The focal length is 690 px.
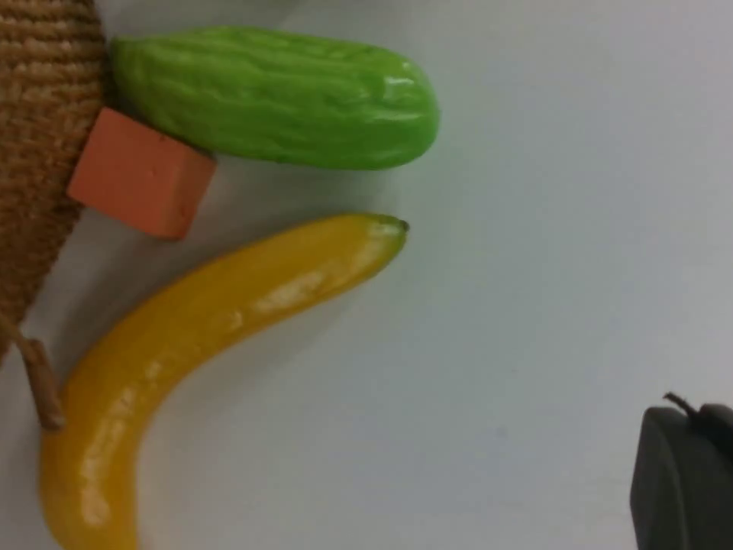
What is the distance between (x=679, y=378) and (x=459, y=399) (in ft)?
0.287

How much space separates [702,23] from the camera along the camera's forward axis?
274 mm

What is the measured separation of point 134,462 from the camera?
26.0 cm

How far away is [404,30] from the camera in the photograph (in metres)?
0.285

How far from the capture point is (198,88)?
0.240 m

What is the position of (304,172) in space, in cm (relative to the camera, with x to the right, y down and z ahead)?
(-2.5, -4.2, 28.3)

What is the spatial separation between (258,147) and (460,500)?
15.6 cm

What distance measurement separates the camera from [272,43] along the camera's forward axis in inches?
9.43

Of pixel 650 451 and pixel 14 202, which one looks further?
pixel 14 202

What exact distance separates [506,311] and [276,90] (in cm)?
12.1

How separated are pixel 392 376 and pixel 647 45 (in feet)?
0.557

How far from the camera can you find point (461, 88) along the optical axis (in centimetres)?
28.1

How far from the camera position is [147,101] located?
0.814 ft

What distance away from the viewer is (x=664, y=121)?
272 mm

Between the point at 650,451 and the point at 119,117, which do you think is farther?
the point at 119,117

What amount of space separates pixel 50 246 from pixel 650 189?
0.777ft

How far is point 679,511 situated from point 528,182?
206 millimetres

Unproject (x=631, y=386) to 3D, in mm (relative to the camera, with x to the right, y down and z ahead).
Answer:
(105, 44, 266)

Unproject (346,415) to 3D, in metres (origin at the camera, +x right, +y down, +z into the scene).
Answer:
(-0.008, 0.056, 0.277)

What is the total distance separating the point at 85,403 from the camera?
0.815 ft

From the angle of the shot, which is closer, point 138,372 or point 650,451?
point 650,451
